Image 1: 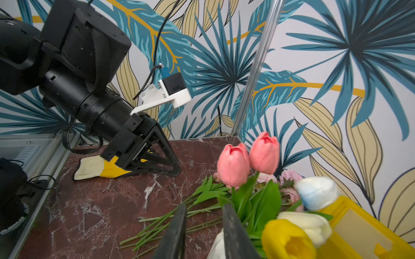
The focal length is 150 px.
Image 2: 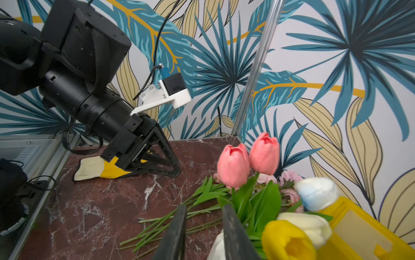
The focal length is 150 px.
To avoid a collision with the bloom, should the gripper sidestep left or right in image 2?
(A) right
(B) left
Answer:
(B)
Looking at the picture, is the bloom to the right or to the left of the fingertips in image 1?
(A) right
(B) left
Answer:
(A)
